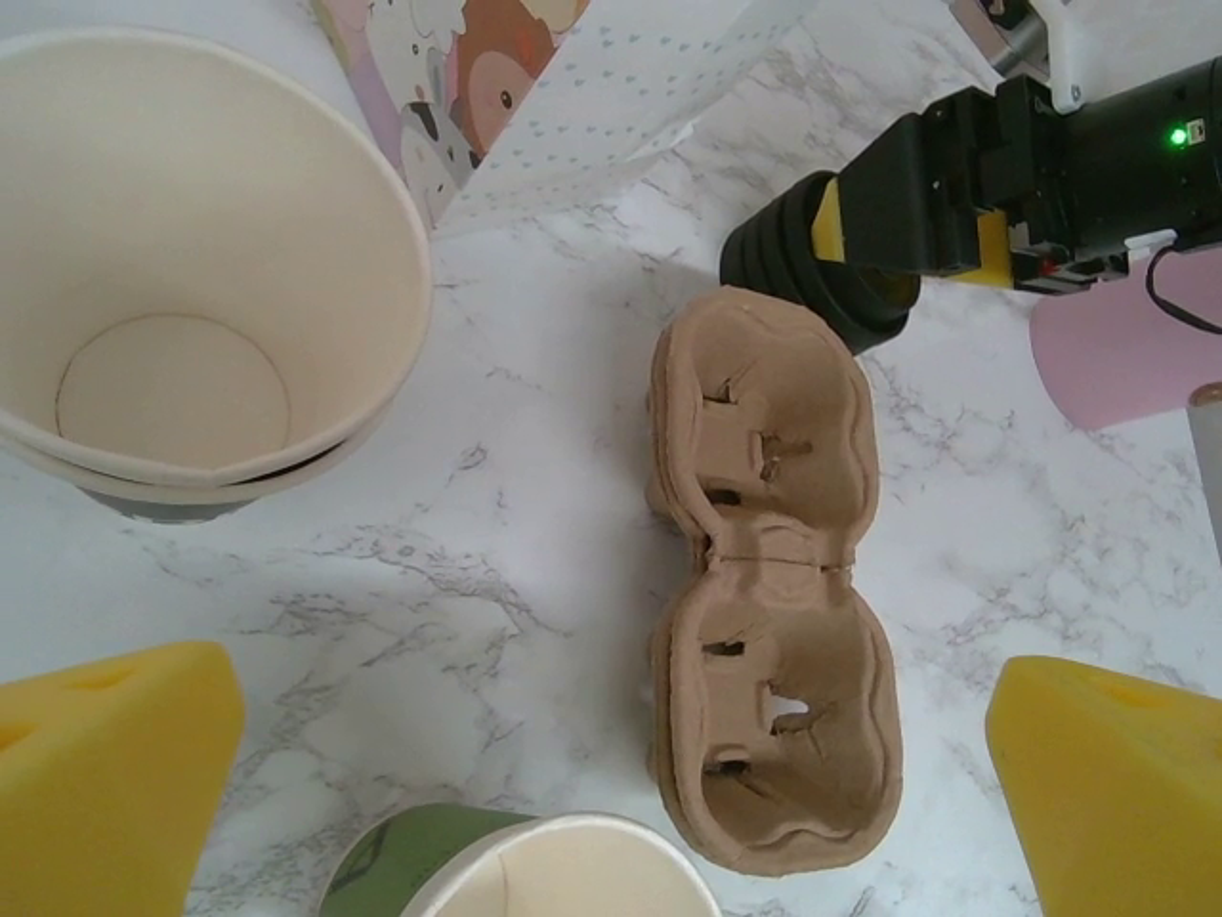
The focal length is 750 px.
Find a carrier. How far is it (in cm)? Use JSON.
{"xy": [764, 612], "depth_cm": 28.3}
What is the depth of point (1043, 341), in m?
0.522
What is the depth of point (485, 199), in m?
0.285
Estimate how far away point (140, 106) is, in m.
0.146
